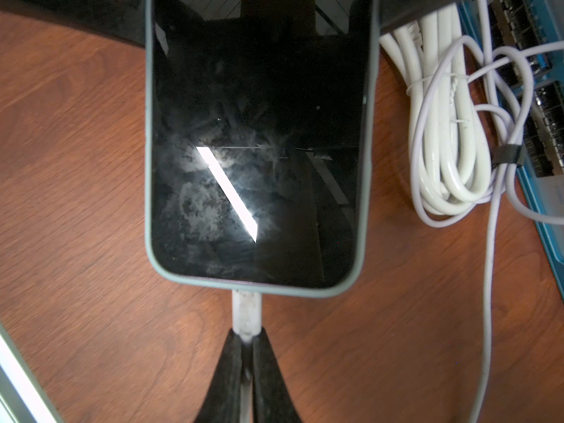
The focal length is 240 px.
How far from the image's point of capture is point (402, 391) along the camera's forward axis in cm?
17.9

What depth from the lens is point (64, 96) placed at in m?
0.135

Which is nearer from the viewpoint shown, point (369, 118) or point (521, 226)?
point (369, 118)

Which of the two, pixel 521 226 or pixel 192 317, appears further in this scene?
pixel 521 226

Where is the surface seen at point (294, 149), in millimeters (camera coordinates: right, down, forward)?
(3, -18, 77)

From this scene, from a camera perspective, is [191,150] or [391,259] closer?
[191,150]

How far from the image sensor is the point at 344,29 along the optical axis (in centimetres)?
7.3

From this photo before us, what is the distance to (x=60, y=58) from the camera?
5.35 inches

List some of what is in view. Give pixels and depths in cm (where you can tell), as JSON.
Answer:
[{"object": "long thin white charging cable", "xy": [245, 311]}, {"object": "thick white coiled cord", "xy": [448, 127]}, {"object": "brown wooden table", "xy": [31, 146], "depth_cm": 12.9}]

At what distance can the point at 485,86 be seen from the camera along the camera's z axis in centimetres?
19.9

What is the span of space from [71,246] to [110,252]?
0.024m

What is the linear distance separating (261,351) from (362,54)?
0.306 ft

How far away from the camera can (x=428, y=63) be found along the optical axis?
0.528 feet

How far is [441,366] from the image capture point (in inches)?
7.35

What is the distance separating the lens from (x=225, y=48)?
7.5 centimetres

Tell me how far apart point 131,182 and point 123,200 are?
0.012 metres

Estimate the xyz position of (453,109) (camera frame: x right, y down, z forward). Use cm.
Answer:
(11.2, -6.3, 17.3)

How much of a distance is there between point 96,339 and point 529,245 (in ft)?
1.043
